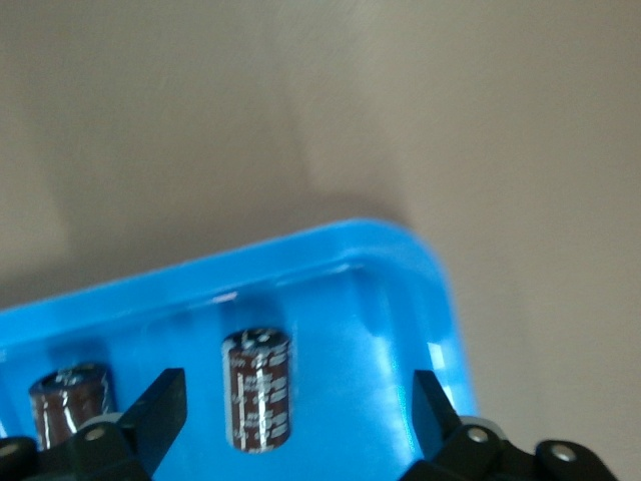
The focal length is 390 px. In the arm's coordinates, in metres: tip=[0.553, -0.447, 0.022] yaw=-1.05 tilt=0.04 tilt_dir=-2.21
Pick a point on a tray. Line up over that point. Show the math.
Tray: at (332, 242)
Going straight down, the gripper lands at: (301, 367)
Error right in the picture ~ 0.014 m
Error up in the picture ~ 0.065 m
Picture right, in the arm's axes = (cos(yaw), sin(yaw)) = (cos(-1.05), sin(-1.05)) = (0.498, -0.867)
Picture up, in the arm's axes = (-sin(yaw), cos(yaw)) = (0.867, 0.498)
Move = error right * picture right + error up * picture up = 0.014 * (0.498, -0.867) + 0.065 * (0.867, 0.498) = (0.063, 0.020) m
Target = tip + move = (0.553, -0.447) + (0.063, 0.020) = (0.616, -0.427) m
Length of the move = sqrt(0.063**2 + 0.020**2) = 0.066 m
Lined up before the move (within 0.02 m)? 0.066 >= 0.02, so no
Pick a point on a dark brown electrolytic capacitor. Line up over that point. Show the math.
Dark brown electrolytic capacitor: at (255, 390)
Going straight down, the gripper lands at: (301, 367)
Error right in the picture ~ -0.017 m
Error up in the picture ~ 0.004 m
Picture right, in the arm's axes = (cos(yaw), sin(yaw)) = (cos(-1.05), sin(-1.05)) = (0.498, -0.867)
Picture up, in the arm's axes = (-sin(yaw), cos(yaw)) = (0.867, 0.498)
Move = error right * picture right + error up * picture up = -0.017 * (0.498, -0.867) + 0.004 * (0.867, 0.498) = (-0.005, 0.017) m
Target = tip + move = (0.553, -0.447) + (-0.005, 0.017) = (0.548, -0.430) m
Length of the move = sqrt((-0.005)**2 + 0.017**2) = 0.018 m
Lined up before the move (within 0.02 m)? 0.018 < 0.02, so yes
